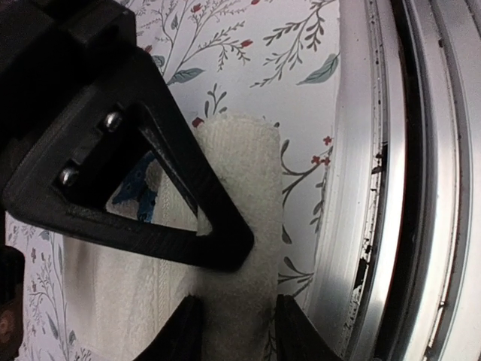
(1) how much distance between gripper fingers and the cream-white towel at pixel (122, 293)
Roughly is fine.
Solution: Around 75 mm
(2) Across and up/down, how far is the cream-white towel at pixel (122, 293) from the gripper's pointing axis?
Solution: Left by 66 mm, down by 27 mm
